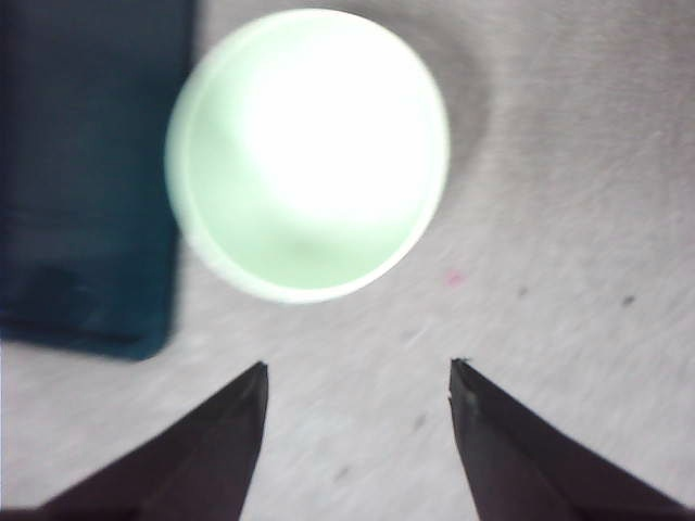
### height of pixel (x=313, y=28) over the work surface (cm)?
Measured up from the work surface, pixel (x=313, y=28) is at 2.0 cm.

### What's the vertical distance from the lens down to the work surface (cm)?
The camera is 27.6 cm above the work surface.

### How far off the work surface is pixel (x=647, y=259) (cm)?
Relative to the work surface, the height of pixel (x=647, y=259) is 0.0 cm.

